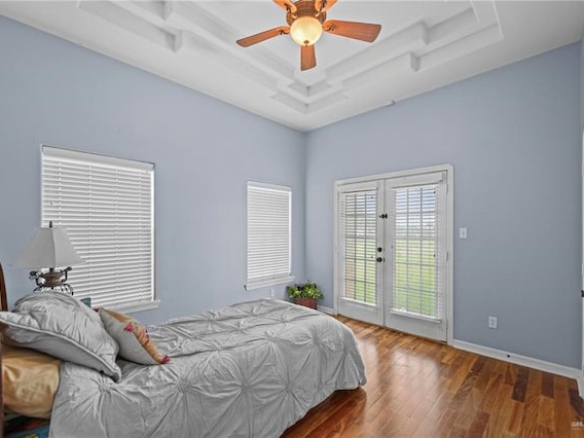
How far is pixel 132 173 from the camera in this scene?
3.28 meters

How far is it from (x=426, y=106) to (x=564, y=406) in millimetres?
3223

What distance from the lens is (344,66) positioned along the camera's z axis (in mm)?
3527

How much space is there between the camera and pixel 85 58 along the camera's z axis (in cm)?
292

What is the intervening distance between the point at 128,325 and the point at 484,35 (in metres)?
3.71

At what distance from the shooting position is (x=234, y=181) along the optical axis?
4.19 metres

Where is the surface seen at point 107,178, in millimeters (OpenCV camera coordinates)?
(-1842, -406, 3103)

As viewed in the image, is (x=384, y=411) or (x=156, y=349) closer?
(x=156, y=349)

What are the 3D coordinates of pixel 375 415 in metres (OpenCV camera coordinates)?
(0.62, 1.44, 2.21)

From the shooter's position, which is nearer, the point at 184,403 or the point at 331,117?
the point at 184,403

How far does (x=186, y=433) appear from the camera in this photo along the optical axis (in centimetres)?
152

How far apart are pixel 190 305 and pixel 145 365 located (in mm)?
2016

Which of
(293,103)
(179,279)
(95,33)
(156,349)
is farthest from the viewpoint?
(293,103)

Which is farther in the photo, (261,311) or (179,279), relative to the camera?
(179,279)

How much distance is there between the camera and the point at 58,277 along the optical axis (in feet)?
8.04

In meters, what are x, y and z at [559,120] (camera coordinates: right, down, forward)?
(2.51, -0.92, 2.77)

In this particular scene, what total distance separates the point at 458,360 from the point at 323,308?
7.21 feet

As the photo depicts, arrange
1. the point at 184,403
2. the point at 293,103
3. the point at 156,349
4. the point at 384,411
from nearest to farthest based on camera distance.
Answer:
1. the point at 184,403
2. the point at 156,349
3. the point at 384,411
4. the point at 293,103

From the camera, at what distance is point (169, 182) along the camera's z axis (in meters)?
3.52

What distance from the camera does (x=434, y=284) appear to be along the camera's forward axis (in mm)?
3615

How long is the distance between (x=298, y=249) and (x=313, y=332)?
2.87 metres

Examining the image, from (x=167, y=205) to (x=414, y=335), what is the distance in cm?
339

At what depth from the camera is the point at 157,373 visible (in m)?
1.61
